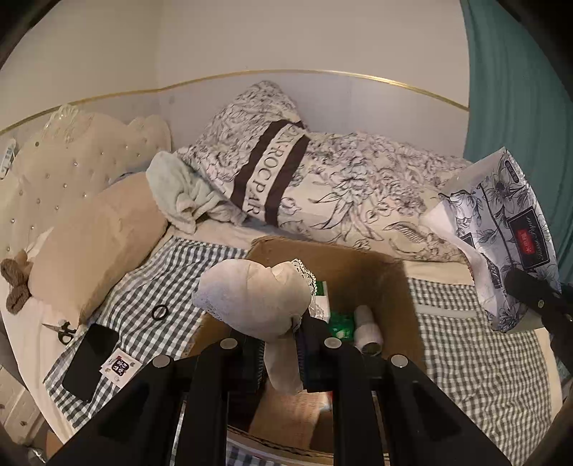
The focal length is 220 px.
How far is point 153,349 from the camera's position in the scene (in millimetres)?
311

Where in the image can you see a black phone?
(89, 362)

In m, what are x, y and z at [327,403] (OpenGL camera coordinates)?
(0.065, -0.206, -0.232)

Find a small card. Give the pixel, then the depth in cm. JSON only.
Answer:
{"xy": [120, 365], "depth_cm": 26.0}

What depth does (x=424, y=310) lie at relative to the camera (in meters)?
0.390

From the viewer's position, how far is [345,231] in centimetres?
51.5

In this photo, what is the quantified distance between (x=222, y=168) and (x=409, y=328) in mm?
550

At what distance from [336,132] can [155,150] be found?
1193mm

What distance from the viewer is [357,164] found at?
55.6 centimetres

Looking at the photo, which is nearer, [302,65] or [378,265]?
[378,265]

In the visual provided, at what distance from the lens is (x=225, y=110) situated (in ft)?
2.451

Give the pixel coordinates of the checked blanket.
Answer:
(476, 365)

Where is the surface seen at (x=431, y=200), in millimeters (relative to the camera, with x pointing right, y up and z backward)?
(458, 137, -534)

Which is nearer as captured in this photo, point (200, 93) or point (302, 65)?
point (302, 65)

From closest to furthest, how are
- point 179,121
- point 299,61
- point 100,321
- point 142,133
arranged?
point 100,321, point 299,61, point 142,133, point 179,121

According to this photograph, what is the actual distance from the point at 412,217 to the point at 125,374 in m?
0.705

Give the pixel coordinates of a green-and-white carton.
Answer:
(322, 300)

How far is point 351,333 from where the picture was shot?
32.7 cm

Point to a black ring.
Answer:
(160, 312)

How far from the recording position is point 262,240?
0.338m

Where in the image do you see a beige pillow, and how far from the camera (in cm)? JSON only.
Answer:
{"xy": [93, 237], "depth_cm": 40.3}

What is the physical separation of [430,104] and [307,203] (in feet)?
3.496

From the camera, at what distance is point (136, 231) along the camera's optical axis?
49.7 centimetres
